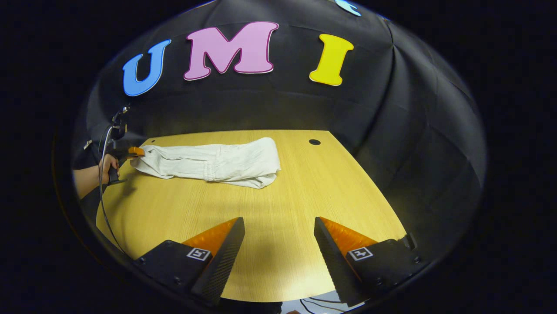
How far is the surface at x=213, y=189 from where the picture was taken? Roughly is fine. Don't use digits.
Thirty-seven centimetres
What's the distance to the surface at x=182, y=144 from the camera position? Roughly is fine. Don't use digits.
Fifty-four centimetres
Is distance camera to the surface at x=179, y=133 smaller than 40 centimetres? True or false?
False
